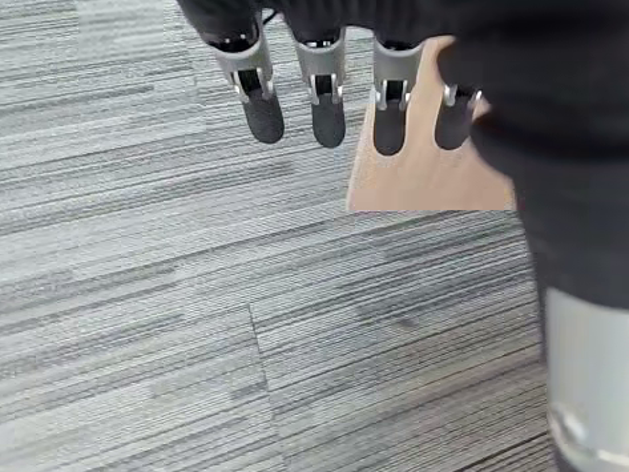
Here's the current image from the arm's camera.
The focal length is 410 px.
Q: Which one is deeper in the image, the spot at (142,342) or the spot at (27,41)?
A: spot at (27,41)
Q: In terms of depth, which comes first from the camera: the spot at (374,416) or the spot at (464,57)?
A: spot at (464,57)
Q: Range to the spot at (209,414) in cm? Digits only.
A: 49.2
Q: Give me the range from the camera to the spot at (225,379). Use cm. Digits only.
A: 50.3
Q: Does the spot at (217,87) sit beyond the 50 cm mark from the camera? Reply YES or NO.
A: YES
Q: Estimate how far the spot at (225,379) lies from the spot at (217,87) in the physical scene. Use cm. Digits only.
A: 41.8
